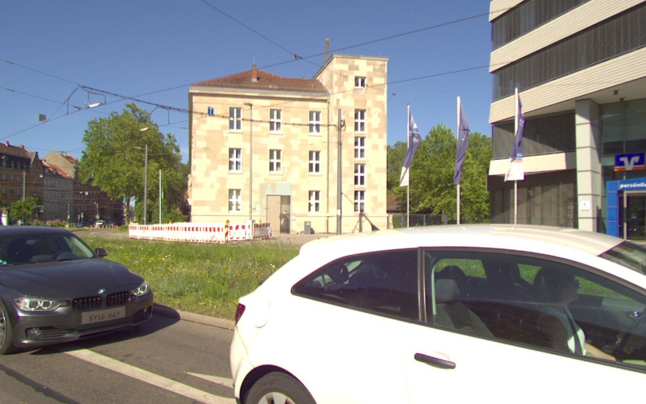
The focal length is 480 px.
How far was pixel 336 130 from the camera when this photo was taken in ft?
140

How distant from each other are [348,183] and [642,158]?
67.9ft

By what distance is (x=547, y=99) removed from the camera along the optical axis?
31.7m

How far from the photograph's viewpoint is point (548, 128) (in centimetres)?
3377

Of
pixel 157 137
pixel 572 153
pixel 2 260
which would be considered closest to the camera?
pixel 2 260

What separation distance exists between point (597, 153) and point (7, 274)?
33.2 m

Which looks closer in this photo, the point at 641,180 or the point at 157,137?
the point at 641,180

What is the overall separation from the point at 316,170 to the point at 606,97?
24.3 metres

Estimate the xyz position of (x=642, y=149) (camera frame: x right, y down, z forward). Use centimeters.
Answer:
(1840, -296, 3021)

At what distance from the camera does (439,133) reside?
236 feet

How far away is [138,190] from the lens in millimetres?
64635

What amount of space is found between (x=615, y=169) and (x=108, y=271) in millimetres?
32193

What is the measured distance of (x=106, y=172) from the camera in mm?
57940

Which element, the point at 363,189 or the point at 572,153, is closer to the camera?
the point at 572,153

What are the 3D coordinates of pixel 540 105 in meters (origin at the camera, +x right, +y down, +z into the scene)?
(13.57, -5.90, 32.19)

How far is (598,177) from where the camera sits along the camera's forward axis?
102 feet

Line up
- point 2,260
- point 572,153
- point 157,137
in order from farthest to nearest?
point 157,137, point 572,153, point 2,260

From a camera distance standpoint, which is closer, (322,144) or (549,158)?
(549,158)

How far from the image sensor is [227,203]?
41.3 meters

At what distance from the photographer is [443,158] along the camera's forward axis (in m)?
69.4

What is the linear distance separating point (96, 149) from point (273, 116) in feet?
104

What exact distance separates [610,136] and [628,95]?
2.80m

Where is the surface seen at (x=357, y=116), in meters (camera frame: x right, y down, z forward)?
(2.93, -7.39, 43.65)
